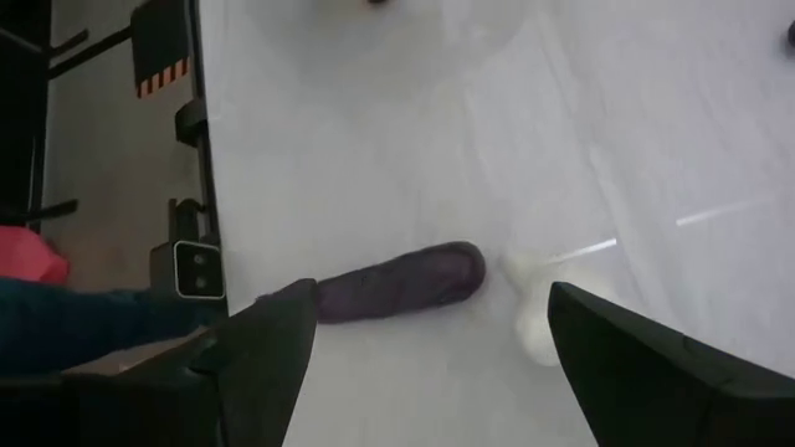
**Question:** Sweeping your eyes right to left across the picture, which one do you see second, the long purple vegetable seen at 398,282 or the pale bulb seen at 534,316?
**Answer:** the long purple vegetable

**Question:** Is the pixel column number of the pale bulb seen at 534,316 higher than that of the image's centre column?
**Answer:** yes

